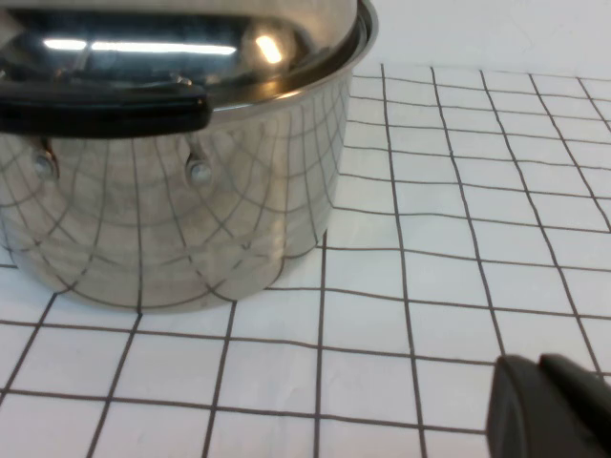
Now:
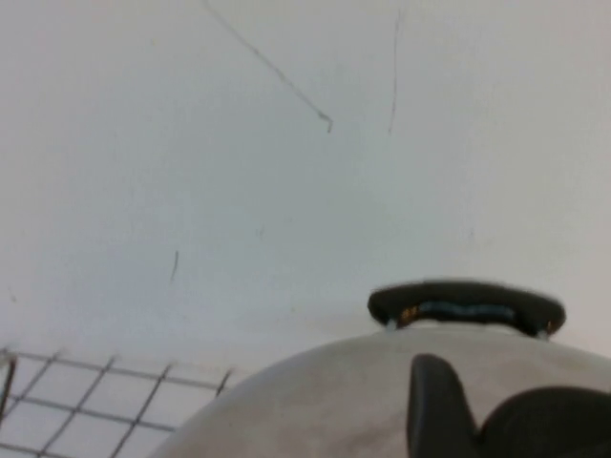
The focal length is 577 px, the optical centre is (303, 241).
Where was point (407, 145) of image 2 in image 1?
out of view
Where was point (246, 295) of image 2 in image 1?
out of view
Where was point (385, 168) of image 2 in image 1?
out of view
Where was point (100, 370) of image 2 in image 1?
out of view
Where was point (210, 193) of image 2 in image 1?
out of view
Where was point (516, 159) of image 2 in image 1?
out of view
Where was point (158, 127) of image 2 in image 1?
out of view
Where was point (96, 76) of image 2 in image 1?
out of view
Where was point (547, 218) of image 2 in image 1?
out of view
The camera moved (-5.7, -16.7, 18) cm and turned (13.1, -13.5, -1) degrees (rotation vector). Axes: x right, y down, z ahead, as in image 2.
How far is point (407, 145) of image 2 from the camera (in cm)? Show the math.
Same point in image 1: out of view, so can't triangulate
Depth by eye ≈ 33.5 cm
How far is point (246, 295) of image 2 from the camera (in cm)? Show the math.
Same point in image 1: out of view, so can't triangulate
Depth by eye ≈ 42.1 cm
